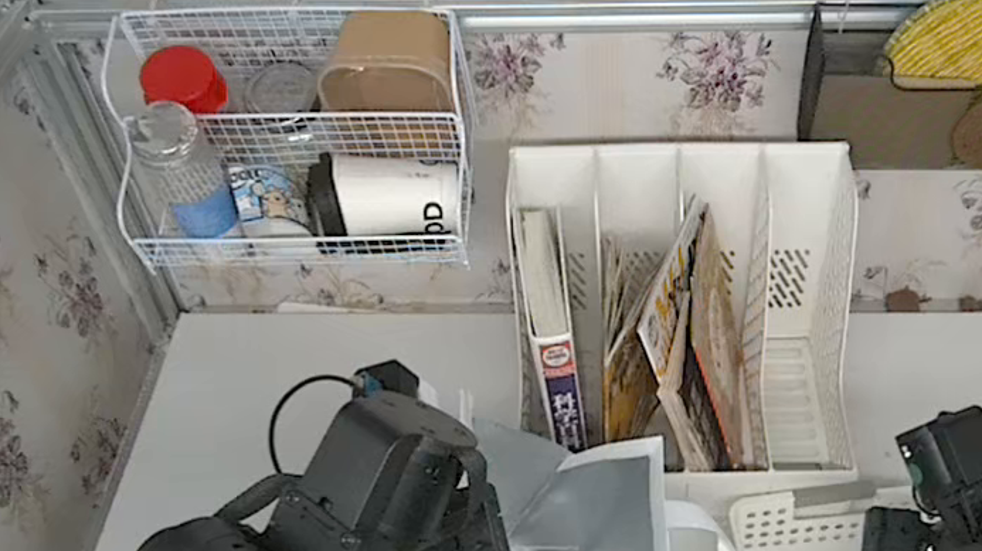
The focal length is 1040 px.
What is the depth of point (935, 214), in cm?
118.6
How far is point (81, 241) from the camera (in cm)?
109.6
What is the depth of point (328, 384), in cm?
56.3
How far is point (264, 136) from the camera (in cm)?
94.7
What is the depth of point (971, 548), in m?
0.648
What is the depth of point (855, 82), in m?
0.941
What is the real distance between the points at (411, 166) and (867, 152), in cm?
43.3
